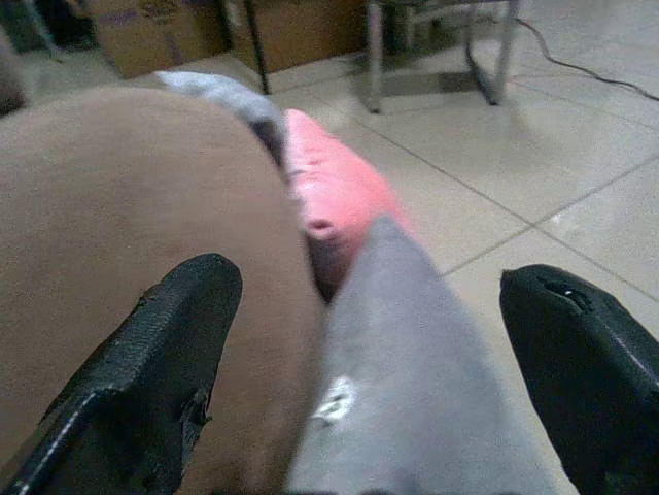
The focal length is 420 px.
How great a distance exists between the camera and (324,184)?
0.46m

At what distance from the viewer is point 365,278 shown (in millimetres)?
309

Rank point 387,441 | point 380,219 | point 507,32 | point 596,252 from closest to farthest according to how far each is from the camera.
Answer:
point 387,441 → point 380,219 → point 596,252 → point 507,32

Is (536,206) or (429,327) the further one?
(536,206)

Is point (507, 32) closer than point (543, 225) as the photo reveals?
No

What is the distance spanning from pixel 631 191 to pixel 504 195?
0.27 m

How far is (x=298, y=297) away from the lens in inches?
12.05

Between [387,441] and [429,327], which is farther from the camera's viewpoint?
[429,327]

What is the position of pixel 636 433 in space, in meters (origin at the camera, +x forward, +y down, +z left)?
(0.064, 0.028, -0.046)

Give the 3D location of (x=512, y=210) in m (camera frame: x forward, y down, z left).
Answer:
(0.905, -0.082, -0.390)

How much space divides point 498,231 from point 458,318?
0.62m

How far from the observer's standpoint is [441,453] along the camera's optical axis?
21.5cm

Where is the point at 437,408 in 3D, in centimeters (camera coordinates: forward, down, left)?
(22.9, 8.6, -5.8)

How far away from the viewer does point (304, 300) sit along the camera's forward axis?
0.31 meters

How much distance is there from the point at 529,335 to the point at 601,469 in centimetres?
2.7

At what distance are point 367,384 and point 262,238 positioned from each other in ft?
0.46

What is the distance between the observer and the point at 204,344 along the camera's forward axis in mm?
80

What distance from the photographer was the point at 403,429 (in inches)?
8.39

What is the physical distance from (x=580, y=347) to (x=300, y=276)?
26.3cm

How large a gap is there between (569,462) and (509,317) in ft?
0.10

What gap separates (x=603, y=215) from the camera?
2.855 feet

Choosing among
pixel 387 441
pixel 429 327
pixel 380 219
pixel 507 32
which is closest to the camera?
pixel 387 441

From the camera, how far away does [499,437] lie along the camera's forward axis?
26.1cm
